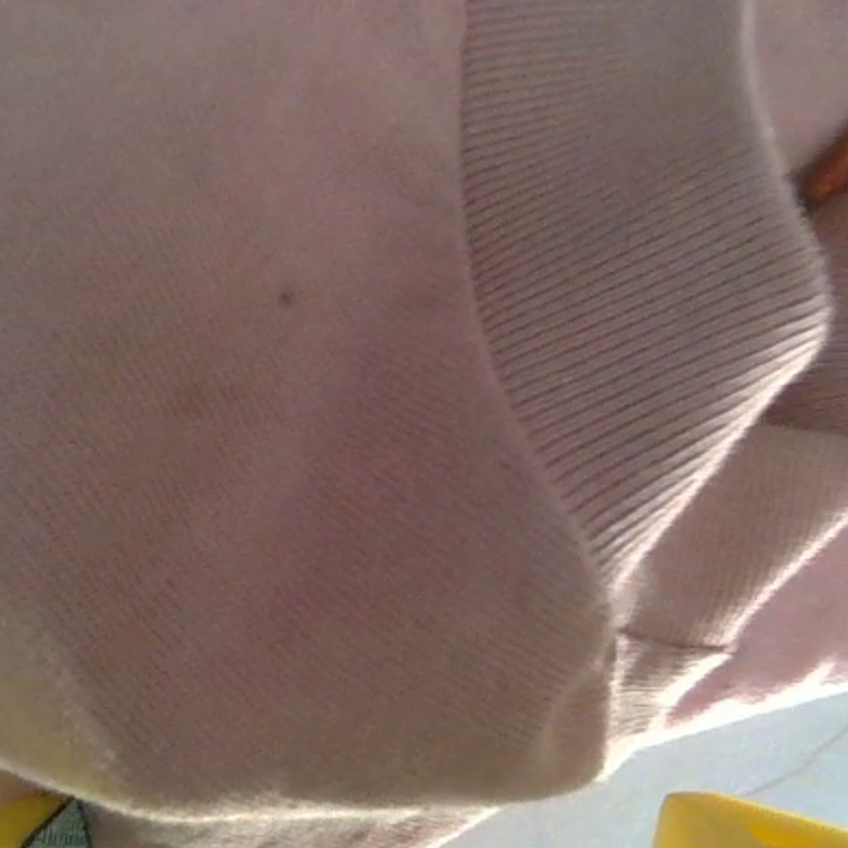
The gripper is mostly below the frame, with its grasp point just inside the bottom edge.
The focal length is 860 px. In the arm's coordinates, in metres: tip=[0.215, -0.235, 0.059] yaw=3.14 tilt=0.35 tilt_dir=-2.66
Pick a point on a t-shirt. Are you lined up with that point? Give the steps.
T-shirt: at (201, 435)
Going straight down, the gripper lands at: (359, 818)
Gap right in the picture ~ -0.011 m
Gap up in the picture ~ 0.041 m
Picture right, in the arm's axes = (cos(yaw), sin(yaw)) = (cos(3.14), sin(3.14)) = (-1.000, 0.002)
Picture up, in the arm's axes = (-sin(yaw), cos(yaw)) = (-0.002, -1.000)
Move = gap right * picture right + gap up * picture up = -0.011 * (-1.000, 0.002) + 0.041 * (-0.002, -1.000) = (0.011, -0.041) m
Goal = tip + move = (0.215, -0.235) + (0.011, -0.041) = (0.226, -0.276) m
Length of the move = sqrt(0.011**2 + (-0.041)**2) = 0.042 m
Lined up (within 0.02 m)? 0.042 >= 0.02, so no
